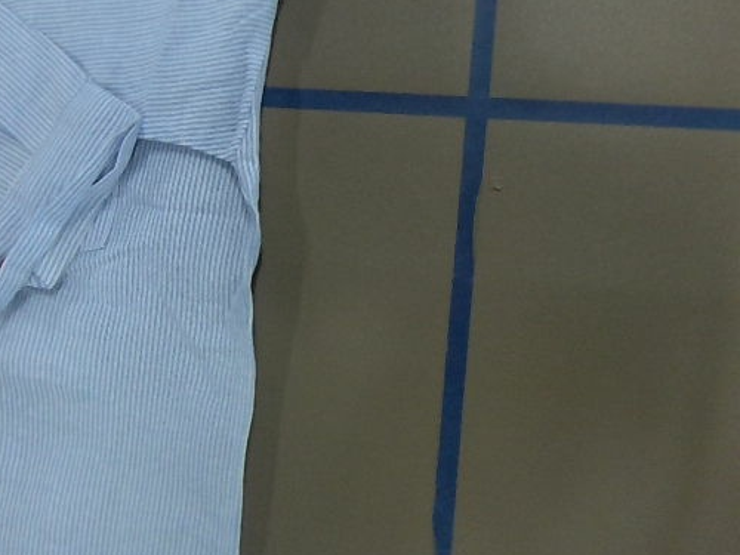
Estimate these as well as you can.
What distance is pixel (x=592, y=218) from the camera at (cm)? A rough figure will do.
Approximately 30 centimeters.

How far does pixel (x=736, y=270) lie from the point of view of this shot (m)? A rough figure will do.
Pixel (x=736, y=270) sits about 0.29 meters away.

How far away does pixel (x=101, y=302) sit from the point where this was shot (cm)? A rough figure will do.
Looks like 34 centimeters.

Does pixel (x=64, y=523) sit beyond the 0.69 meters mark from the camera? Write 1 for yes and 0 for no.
0

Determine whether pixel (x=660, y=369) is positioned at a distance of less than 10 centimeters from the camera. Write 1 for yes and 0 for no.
0

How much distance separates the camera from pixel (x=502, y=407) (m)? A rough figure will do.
Maybe 0.31 meters.

